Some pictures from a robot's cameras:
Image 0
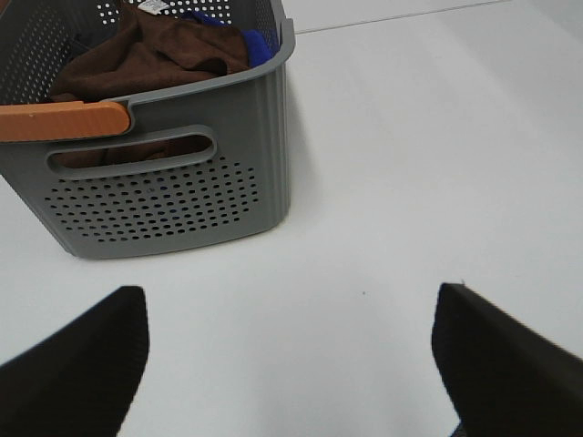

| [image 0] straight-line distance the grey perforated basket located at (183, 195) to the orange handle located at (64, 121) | 11.2 centimetres |
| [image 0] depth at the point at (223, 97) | 30.8 centimetres |
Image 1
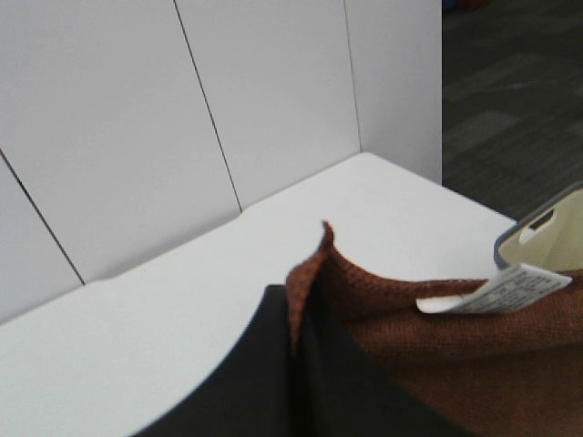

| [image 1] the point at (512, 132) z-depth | 270.6 centimetres |
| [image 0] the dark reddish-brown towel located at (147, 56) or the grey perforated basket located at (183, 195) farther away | the dark reddish-brown towel |
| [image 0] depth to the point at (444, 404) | 34.1 centimetres |
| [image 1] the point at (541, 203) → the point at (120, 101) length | 195.7 centimetres |
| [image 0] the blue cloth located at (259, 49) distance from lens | 55.1 centimetres |
